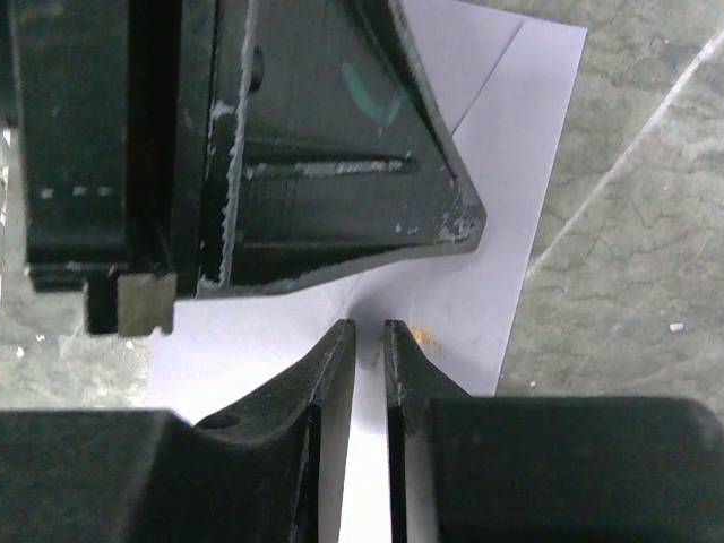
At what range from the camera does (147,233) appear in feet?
0.235

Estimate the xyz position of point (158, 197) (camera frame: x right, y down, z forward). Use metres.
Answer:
(-0.031, -0.011, 0.076)

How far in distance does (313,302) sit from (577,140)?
9.2 cm

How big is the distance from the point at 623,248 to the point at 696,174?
0.029 meters

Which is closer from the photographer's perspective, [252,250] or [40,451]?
[40,451]

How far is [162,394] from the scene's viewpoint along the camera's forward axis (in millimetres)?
164

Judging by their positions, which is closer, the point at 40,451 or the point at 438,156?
the point at 40,451

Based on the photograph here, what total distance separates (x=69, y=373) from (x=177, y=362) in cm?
3.6

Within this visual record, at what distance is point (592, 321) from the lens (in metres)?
0.150

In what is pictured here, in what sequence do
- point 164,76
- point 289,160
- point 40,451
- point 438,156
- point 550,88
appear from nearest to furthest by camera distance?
point 40,451 < point 164,76 < point 289,160 < point 438,156 < point 550,88

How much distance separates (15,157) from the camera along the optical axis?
0.494 ft

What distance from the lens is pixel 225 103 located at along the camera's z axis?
7.2 cm

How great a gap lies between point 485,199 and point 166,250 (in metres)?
0.096

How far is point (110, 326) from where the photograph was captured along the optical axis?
63mm

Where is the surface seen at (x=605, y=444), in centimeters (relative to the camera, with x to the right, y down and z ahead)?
(1.6, 1.1, 3.1)

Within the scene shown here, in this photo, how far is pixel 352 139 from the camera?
0.101 m

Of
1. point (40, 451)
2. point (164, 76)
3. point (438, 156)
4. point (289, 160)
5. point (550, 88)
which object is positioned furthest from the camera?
point (550, 88)

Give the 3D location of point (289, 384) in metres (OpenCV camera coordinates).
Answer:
(-0.014, 0.022, 0.095)

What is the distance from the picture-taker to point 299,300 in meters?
0.154

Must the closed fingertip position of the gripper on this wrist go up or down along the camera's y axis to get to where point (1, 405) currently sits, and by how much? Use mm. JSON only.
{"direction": "down", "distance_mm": 27}

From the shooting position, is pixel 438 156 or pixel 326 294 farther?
pixel 326 294

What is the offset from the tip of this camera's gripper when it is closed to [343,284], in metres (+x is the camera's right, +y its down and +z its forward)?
(-0.008, -0.014, 0.002)

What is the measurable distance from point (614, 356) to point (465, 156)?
0.262 feet

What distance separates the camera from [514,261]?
5.78 inches

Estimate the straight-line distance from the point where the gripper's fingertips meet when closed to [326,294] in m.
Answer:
0.018

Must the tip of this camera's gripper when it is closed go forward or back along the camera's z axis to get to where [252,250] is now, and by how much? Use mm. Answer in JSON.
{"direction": "back", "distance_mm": 54}
